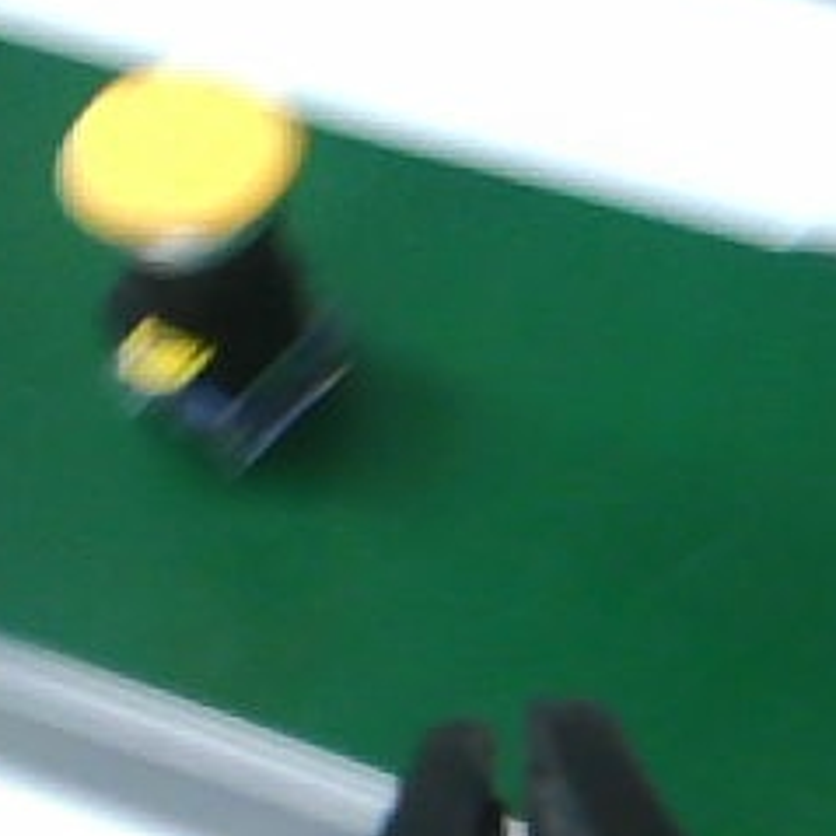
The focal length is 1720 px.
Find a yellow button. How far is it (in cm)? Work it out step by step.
Position in the image: (173, 159)
Edges: (61, 159), (299, 159)
Apparent span = 299 - 61 = 238 px
True span ≈ 3.8 cm
Distance = focal length × true span / apparent span = 1720 × 3.8 / 238 = 27.5 cm
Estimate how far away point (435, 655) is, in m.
0.31
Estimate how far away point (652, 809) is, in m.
0.10
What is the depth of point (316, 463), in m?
0.33
